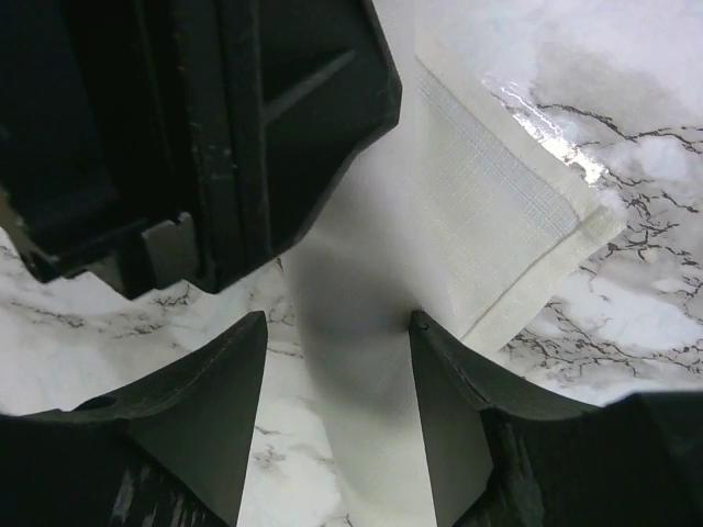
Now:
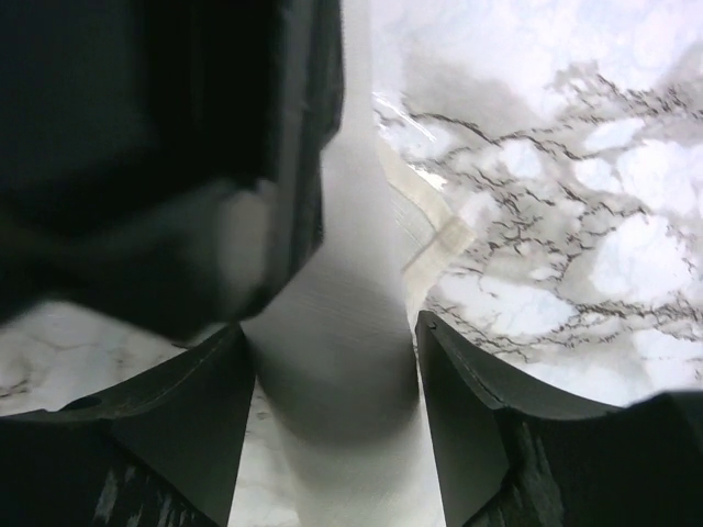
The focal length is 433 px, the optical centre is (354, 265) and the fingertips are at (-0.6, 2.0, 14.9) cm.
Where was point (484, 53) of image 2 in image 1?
[633, 42]
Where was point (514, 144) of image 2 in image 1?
[655, 142]
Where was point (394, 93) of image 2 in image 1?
[523, 83]
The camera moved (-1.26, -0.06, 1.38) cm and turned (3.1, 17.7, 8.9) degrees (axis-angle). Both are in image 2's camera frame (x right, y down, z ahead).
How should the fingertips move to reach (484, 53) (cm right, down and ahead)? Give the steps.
In image 1: (633, 42)
Lens distortion: small
Without the rotation = (633, 42) rotated by (-3.1, -17.7, -8.9) degrees = (438, 70)
Shift in x = 438 − 484 = -46 px
Pixels from centre = 438 − 354 = 84 px
Depth = (focal length × move right − pixels from centre × move ahead) / shift = (433 × (-1.26) − 84 × 1.38) / (-46) = (-545.58 − 115.92) / (-46) = -661.5 / (-46) = 14.4 cm
Right of the camera ≈ 4.4 cm
Down from the camera ≈ -7.2 cm
Offset = (right, down, depth) − fingertips = (4.4, -7.2, 14.4) − (-0.6, 2.0, 14.9) = (5.0, -9.2, -0.5) cm
Between the fingers? no
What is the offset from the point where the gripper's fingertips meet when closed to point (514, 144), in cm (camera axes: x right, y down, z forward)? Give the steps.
In image 1: (655, 142)
Lens distortion: small
Without the rotation = (655, 142) rotated by (-3.1, -17.7, -8.9) degrees = (468, 153)
Shift in x = 468 − 514 = -46 px
Pixels from centre = 468 − 354 = 114 px
Depth = (focal length × move right − pixels from centre × move ahead) / shift = (433 × (-1.26) − 114 × 1.38) / (-46) = (-545.58 − 157.32) / (-46) = -702.9 / (-46) = 15.3 cm
Right of the camera = (x − centre x) × depth / focal length = (514 − 354) × 15.3 / 433 = 5.7 cm
Down from the camera = (y − centre y) × depth / focal length = (144 − 265) × 15.3 / 433 = -4.3 cm
Offset = (right, down, depth) − fingertips = (5.7, -4.3, 15.3) − (-0.6, 2.0, 14.9) = (6.3, -6.3, 0.4) cm
Between the fingers? no
